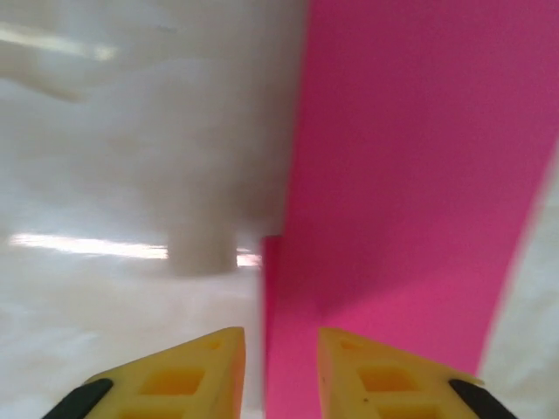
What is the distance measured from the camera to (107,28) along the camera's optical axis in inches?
3.11

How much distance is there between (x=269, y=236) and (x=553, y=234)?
0.353ft

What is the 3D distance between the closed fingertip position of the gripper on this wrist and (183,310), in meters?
0.039

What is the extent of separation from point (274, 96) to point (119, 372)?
7.3 centimetres

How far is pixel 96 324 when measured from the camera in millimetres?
111

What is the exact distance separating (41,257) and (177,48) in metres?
0.071

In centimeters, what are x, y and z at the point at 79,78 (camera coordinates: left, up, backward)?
(4.9, 3.2, -8.2)

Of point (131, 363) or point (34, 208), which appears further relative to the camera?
point (34, 208)

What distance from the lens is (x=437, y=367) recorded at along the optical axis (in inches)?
2.65

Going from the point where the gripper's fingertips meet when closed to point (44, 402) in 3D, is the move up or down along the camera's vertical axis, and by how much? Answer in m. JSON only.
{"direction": "down", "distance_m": 0.032}

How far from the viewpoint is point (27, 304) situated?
104mm

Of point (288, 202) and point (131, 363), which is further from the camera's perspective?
point (288, 202)

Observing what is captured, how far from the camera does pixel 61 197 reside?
0.093 meters

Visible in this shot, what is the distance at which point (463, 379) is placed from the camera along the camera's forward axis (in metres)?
0.063

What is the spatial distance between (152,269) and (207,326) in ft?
0.094

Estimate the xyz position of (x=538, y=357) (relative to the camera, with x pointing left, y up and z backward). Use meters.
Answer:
(-0.119, -0.066, -0.156)

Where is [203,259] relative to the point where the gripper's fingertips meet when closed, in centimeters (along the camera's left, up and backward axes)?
(2.5, 2.1, -1.4)

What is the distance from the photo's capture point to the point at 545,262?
5.22 inches

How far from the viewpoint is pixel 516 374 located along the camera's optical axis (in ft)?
0.520

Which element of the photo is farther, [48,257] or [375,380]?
[48,257]

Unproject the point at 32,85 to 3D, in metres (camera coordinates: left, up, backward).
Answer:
(0.059, 0.030, -0.081)

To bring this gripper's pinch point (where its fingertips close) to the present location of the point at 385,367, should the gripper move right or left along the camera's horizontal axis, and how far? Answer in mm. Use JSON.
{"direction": "right", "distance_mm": 21}

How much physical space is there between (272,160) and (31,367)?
0.106m

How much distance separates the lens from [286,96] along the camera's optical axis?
0.091 m

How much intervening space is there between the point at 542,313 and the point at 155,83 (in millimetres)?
172
